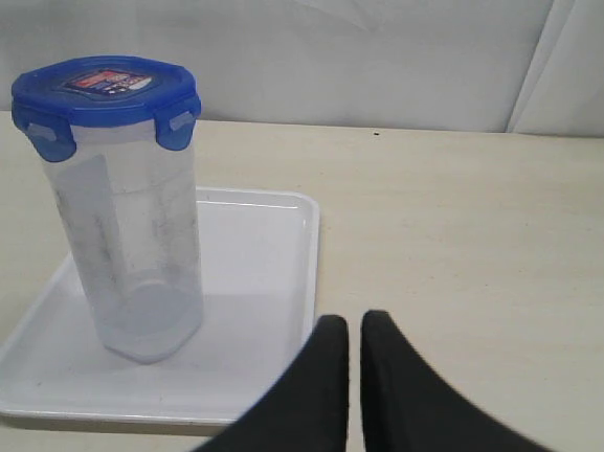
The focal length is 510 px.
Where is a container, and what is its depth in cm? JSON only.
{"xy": [131, 240], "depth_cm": 28.2}
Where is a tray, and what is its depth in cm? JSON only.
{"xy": [262, 315], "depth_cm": 39.1}
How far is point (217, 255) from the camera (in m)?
0.450
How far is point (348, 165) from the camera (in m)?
0.604
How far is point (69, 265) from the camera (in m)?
0.418
